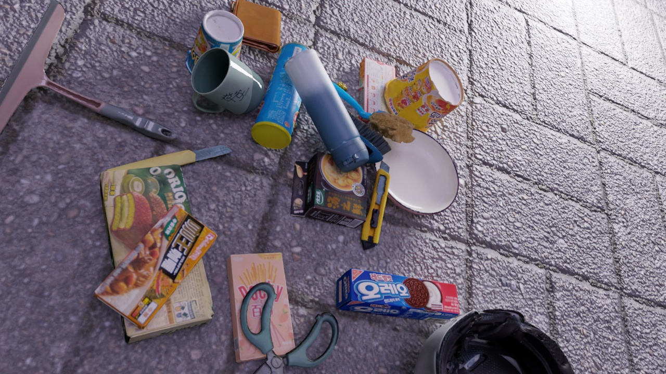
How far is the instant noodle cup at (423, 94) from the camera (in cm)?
98.5
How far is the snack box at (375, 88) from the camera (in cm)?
101.3
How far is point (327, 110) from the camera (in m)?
0.802
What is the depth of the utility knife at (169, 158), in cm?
76.9
